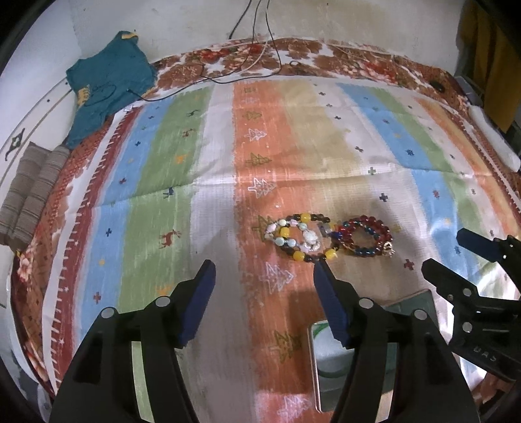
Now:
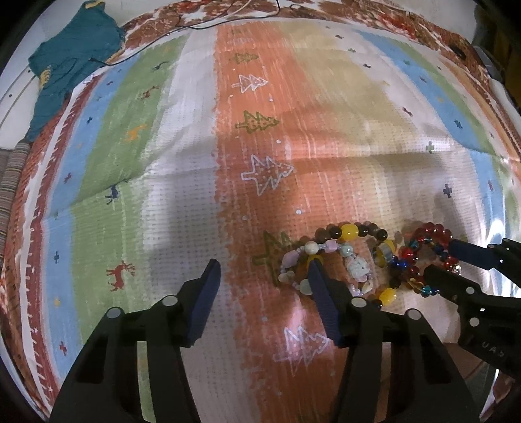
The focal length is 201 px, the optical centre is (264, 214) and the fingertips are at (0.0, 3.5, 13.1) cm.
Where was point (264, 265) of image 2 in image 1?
[257, 231]
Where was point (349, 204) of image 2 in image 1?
[307, 204]
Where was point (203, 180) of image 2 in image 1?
[227, 188]
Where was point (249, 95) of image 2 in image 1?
[254, 143]
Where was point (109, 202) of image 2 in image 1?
[165, 197]
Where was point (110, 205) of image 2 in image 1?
[166, 199]
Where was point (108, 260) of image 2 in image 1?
[161, 229]
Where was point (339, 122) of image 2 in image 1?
[306, 160]
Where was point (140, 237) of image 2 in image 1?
[187, 216]
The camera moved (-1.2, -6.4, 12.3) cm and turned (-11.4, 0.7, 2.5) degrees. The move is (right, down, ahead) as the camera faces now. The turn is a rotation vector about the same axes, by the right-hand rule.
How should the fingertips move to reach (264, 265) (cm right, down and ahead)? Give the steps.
Match in image 1: (257, 231)
Lens distortion: small
Corrected for the turn = (257, 231) rotated by (11.4, -0.7, -2.5) degrees = (254, 191)
Parallax in y = 191 − 265 = -74 px
Pixels from centre = 191 − 214 = -23 px
Depth = (focal length × move down − pixels from centre × move ahead) / parallax = (201 × (-6.4) − (-23) × 12.3) / (-74) = (-1286.4 − (-282.9)) / (-74) = -1003.5 / (-74) = 13.6 cm
Right of the camera = (x − centre x) × depth / focal length = (264 − 264) × 13.6 / 201 = 0.0 cm
Down from the camera = (y − centre y) × depth / focal length = (265 − 214) × 13.6 / 201 = 3.5 cm
Offset = (right, down, depth) − fingertips = (0.0, 3.5, 13.6) − (0.0, 3.5, 13.1) = (0.0, 0.0, 0.5) cm
Between the fingers? maybe
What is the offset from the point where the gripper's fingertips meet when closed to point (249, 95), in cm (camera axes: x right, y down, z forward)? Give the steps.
Match in image 1: (254, 143)
Lens distortion: too large to triangulate
Depth by eye ≈ 18.9 cm
Right of the camera ≈ -1.6 cm
Down from the camera ≈ -12.8 cm
Offset = (right, down, depth) − fingertips = (-1.6, -12.8, 18.9) − (0.0, 3.5, 13.1) = (-1.6, -16.3, 5.8) cm
Between the fingers? no
